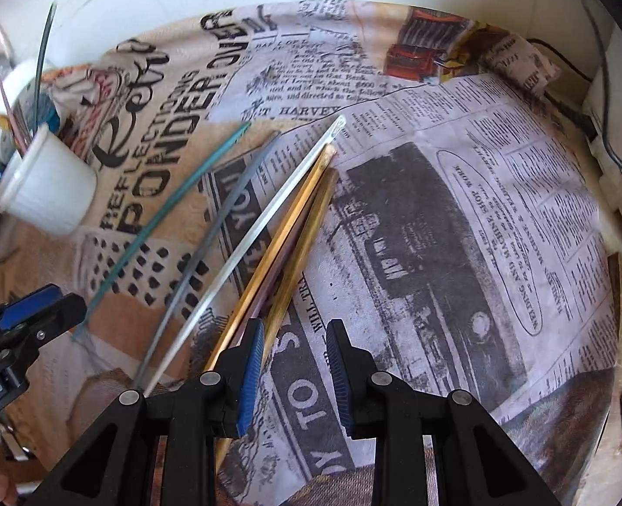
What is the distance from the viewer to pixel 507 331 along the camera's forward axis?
119 mm

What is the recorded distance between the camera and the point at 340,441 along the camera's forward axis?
0.375 ft

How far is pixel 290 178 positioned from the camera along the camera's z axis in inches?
6.51

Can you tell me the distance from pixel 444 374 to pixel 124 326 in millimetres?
204

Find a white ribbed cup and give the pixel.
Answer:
(45, 192)

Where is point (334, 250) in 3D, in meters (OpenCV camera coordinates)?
(0.013, -0.001, 0.147)

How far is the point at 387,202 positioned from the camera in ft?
0.50

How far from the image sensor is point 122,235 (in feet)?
0.58

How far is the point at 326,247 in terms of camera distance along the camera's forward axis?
0.15 m

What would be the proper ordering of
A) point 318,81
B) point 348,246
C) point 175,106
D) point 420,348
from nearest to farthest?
point 420,348 → point 348,246 → point 318,81 → point 175,106

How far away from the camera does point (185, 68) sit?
0.827 ft

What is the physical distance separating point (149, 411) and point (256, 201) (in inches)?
5.35

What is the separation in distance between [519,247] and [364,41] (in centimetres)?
25.2

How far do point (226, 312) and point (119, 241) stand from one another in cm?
11.7

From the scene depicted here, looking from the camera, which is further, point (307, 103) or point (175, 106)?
point (175, 106)

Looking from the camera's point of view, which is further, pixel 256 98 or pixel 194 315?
pixel 256 98

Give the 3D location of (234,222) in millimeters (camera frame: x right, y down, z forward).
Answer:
(-48, -19, 164)

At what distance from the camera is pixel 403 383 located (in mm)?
76
